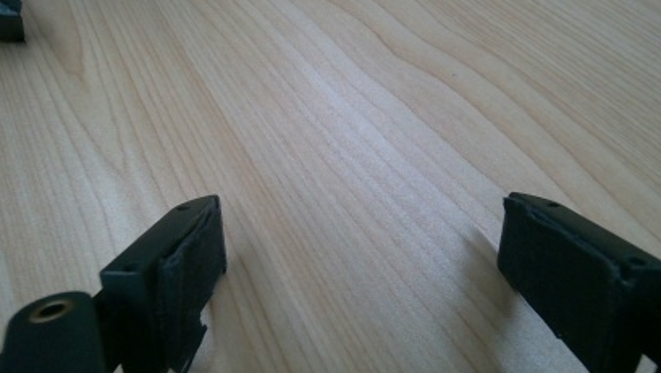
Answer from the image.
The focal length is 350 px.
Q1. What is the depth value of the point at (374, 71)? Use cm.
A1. Measured from the camera, the point at (374, 71) is 13.4 centimeters away.

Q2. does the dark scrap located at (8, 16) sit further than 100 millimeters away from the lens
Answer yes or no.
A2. Yes

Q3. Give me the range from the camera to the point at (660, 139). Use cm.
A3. The point at (660, 139) is at a depth of 12.1 centimeters.

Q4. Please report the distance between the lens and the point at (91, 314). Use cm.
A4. The range from the camera to the point at (91, 314) is 5.4 centimeters.

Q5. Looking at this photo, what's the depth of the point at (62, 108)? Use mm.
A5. The distance between the lens and the point at (62, 108) is 126 millimeters.

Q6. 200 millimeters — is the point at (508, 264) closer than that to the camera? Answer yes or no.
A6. Yes

